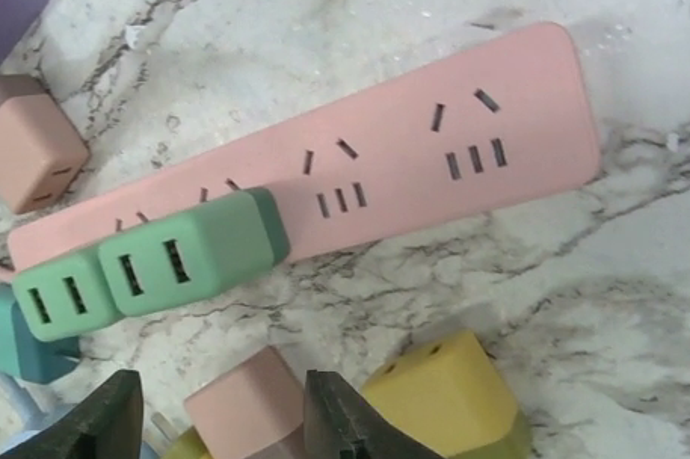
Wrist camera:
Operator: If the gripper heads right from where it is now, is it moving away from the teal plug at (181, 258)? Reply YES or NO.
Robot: YES
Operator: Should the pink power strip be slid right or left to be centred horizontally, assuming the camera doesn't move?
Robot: left
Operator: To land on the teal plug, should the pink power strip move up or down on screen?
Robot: down
